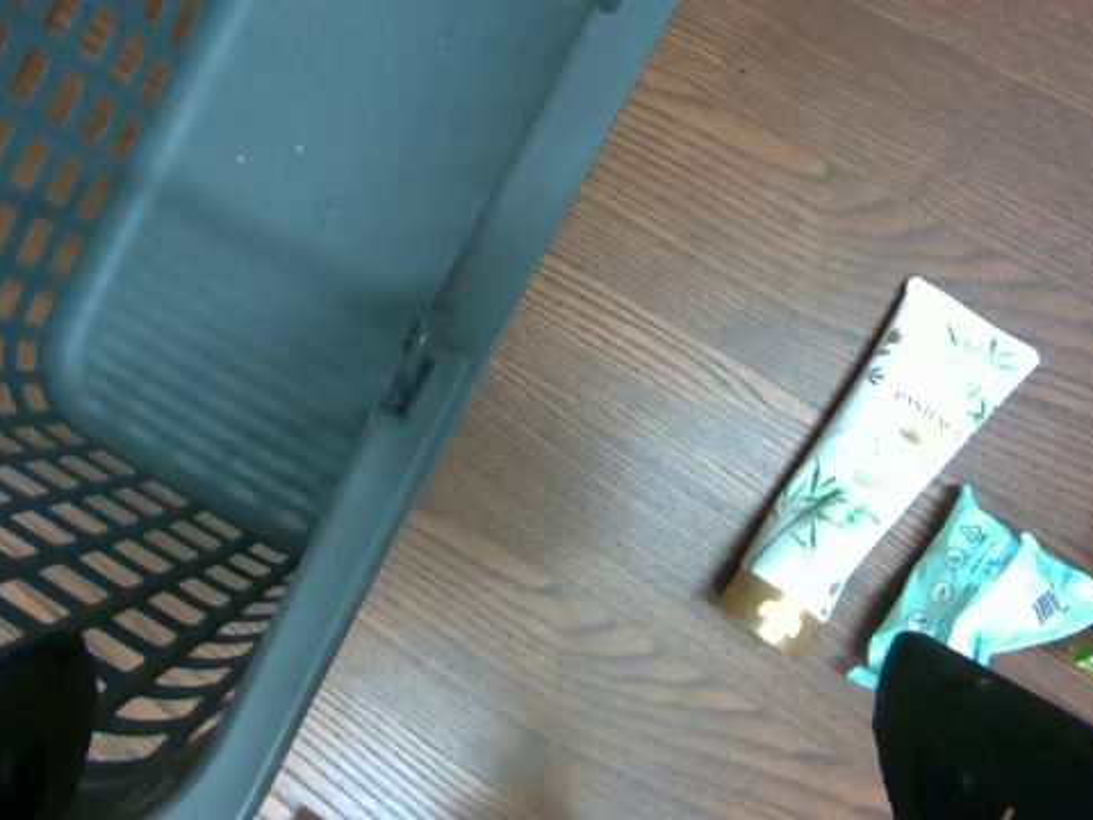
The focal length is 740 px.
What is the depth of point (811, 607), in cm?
37.1
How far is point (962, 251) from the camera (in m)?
0.408
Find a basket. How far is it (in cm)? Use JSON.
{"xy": [149, 226], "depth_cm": 46.4}
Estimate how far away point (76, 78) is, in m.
0.387
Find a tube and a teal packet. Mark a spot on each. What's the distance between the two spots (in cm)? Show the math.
Tube: pixel (950, 365), depth ≈ 39.1 cm
Teal packet: pixel (996, 595), depth ≈ 36.6 cm
Offset in the image plane ≈ 11.7 cm
Depth offset = 39.1 - 36.6 = 2.5 cm
Total distance = sqrt(offset in the image plane^2 + depth offset^2) = sqrt(11.7^2 + 2.5^2) = 12.0 cm
